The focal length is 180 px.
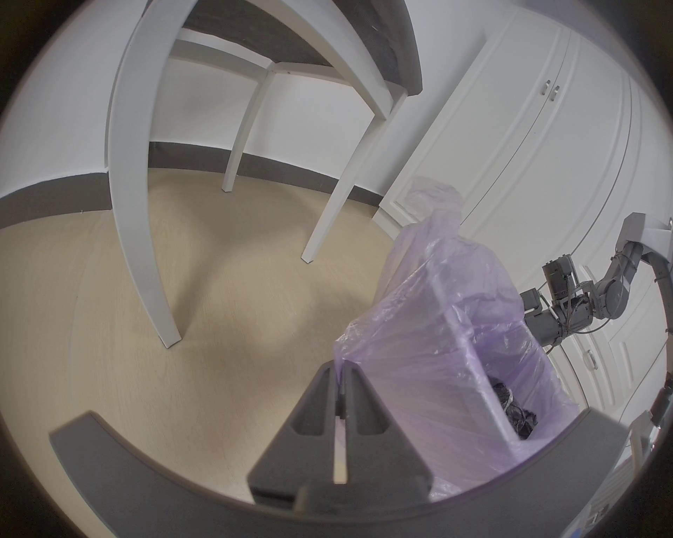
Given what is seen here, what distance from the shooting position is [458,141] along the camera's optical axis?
0.586 meters

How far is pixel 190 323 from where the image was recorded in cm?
21.5

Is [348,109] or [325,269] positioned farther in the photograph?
[348,109]

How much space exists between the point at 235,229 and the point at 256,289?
0.189 m

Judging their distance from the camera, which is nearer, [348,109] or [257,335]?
[257,335]

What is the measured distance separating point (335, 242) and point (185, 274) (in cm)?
43.0

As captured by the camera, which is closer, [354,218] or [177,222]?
[177,222]

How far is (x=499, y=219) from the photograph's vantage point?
0.528 m

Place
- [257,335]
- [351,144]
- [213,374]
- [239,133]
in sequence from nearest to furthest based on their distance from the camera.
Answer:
[213,374] < [257,335] < [239,133] < [351,144]

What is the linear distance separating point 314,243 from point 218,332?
271mm

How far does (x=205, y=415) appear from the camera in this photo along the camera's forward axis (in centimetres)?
14.8

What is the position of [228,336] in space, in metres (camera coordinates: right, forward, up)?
(-0.159, 0.235, -0.098)

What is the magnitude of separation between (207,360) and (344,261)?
421 mm

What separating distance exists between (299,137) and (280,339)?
2.486 ft

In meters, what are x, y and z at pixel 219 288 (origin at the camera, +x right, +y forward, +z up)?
(-0.201, 0.281, -0.031)

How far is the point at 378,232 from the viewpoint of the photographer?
2.861 ft

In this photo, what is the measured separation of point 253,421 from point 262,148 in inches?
32.01

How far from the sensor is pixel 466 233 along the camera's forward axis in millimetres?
634

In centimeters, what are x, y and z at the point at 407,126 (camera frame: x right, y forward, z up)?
(40.5, 82.5, 81.9)

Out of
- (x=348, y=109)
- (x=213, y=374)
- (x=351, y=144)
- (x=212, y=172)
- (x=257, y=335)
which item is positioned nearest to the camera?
(x=213, y=374)

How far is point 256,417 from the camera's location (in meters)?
0.177

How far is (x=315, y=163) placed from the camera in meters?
0.778

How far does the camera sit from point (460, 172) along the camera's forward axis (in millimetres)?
610
